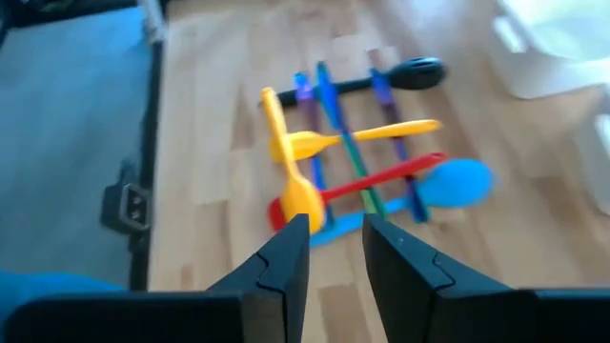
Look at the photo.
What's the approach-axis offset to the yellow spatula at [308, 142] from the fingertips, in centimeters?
26.4 centimeters

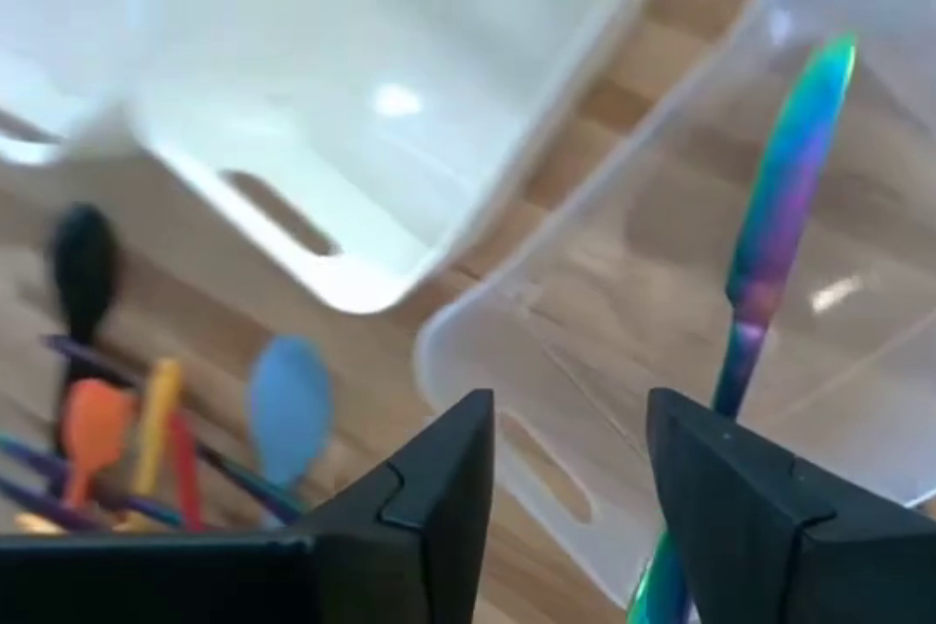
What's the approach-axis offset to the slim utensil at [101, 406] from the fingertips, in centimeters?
20.4 centimeters

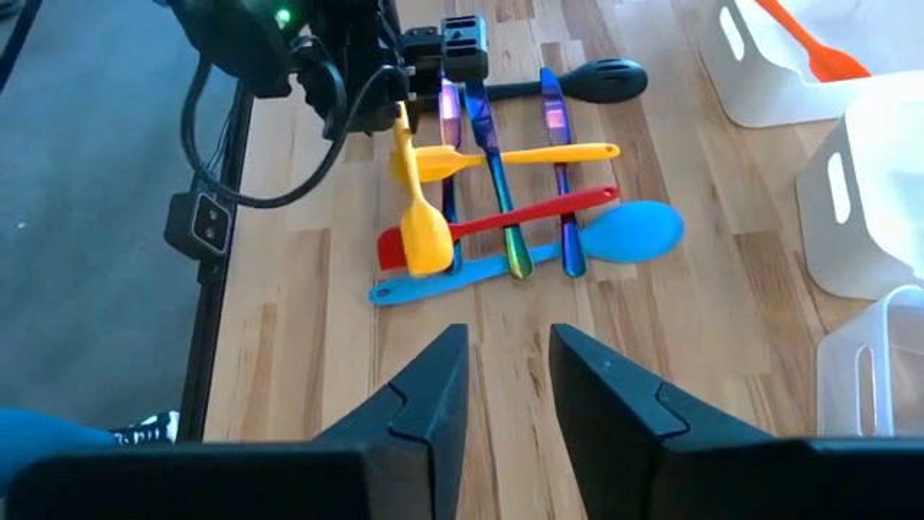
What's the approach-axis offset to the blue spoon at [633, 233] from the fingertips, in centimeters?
28.7 centimeters

